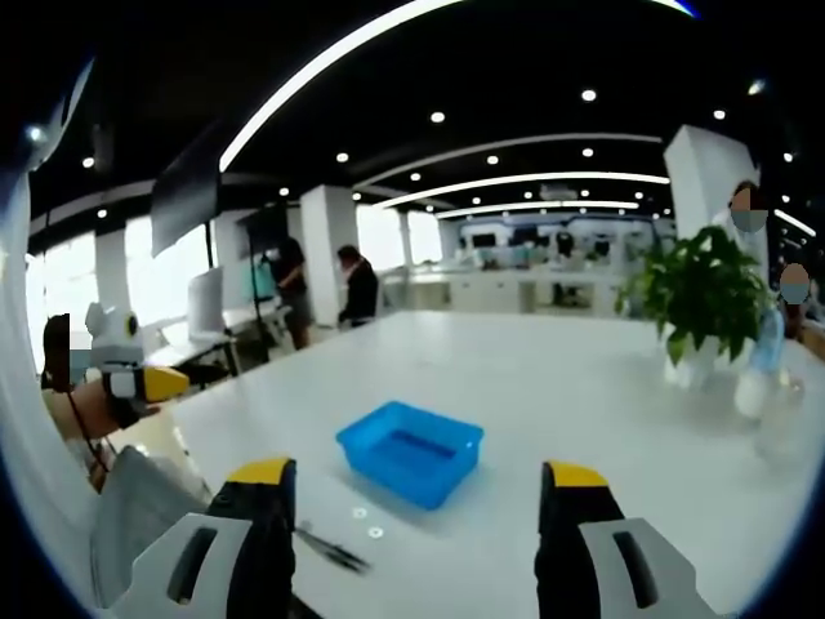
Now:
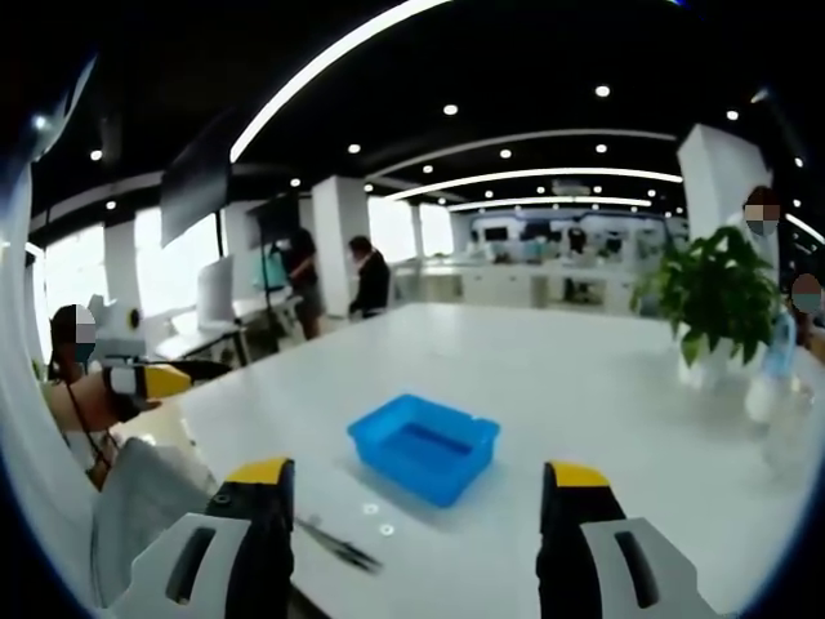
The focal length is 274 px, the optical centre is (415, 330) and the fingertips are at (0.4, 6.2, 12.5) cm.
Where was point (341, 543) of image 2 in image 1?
[332, 546]
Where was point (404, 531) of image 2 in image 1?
[392, 534]
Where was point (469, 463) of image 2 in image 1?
[455, 467]
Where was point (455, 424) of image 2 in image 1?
[441, 430]
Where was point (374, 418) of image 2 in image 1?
[361, 425]
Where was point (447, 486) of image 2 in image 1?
[434, 490]
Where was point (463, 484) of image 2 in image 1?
[449, 487]
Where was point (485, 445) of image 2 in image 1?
[470, 449]
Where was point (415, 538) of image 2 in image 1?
[404, 540]
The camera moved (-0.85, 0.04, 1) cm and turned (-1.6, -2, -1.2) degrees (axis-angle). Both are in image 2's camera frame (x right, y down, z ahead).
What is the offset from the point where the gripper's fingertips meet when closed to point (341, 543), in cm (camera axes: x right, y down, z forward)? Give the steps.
In image 1: (332, 546)
Lens distortion: too large to triangulate
Estimated depth ≈ 21.3 cm
Right of the camera ≈ -7.7 cm
Down from the camera ≈ 22.2 cm
Offset = (right, down, depth) - fingertips = (-7.7, 22.2, 21.3) - (0.4, 6.2, 12.5) = (-8.1, 16.0, 8.8) cm
Would the fingertips close on that exact spot? no
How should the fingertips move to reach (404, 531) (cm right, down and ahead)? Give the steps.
In image 1: (392, 534)
Lens distortion: too large to triangulate
Estimated depth ≈ 23.1 cm
Right of the camera ≈ -1.2 cm
Down from the camera ≈ 21.1 cm
Offset = (right, down, depth) - fingertips = (-1.2, 21.1, 23.1) - (0.4, 6.2, 12.5) = (-1.6, 14.9, 10.6) cm
Would the fingertips close on that exact spot? no
